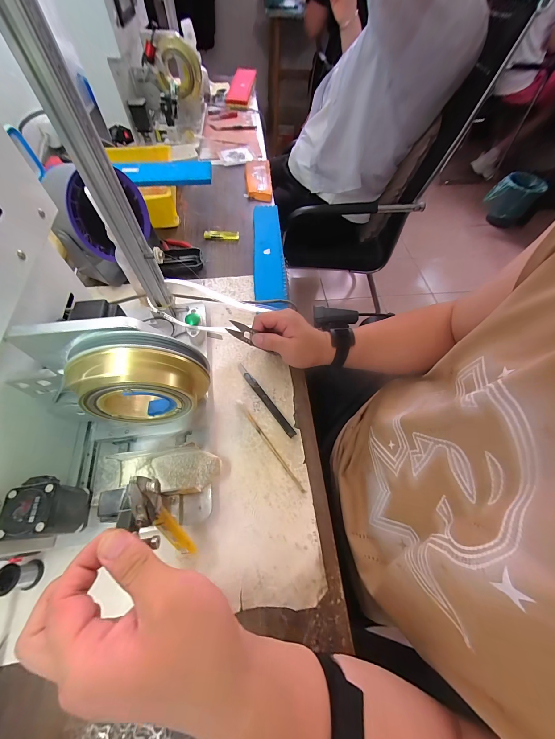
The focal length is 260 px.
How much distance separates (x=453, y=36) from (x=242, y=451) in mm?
913

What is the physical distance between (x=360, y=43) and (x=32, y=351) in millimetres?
915

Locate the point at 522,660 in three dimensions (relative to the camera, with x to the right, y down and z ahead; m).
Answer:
(0.154, 0.183, 0.166)

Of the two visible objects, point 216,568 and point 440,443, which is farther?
point 216,568

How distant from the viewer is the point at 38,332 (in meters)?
0.207

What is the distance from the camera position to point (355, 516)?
0.370 m

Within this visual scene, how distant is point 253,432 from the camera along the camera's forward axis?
0.385 meters

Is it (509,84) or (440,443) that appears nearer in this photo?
(440,443)

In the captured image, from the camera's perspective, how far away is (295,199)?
83.8 cm

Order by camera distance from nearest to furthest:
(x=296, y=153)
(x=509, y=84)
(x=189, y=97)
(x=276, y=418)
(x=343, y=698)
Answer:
1. (x=343, y=698)
2. (x=276, y=418)
3. (x=189, y=97)
4. (x=296, y=153)
5. (x=509, y=84)

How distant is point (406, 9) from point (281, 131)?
169.0cm

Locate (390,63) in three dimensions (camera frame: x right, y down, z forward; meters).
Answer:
(0.238, -0.645, 0.553)

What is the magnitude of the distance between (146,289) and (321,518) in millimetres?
396

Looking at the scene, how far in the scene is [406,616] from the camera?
27.6cm

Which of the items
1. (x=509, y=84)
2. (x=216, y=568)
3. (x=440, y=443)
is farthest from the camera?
(x=509, y=84)

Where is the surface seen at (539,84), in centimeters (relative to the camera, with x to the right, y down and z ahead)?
(156.5, -170.1, 157.1)

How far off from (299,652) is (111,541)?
0.568 feet

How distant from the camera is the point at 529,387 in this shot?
0.191 m

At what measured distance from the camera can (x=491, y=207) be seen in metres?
1.648

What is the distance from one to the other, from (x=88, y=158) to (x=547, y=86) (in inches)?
105.91

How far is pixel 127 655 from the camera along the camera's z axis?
0.142 m

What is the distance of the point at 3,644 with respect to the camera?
0.885ft

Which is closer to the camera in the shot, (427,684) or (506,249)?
(427,684)
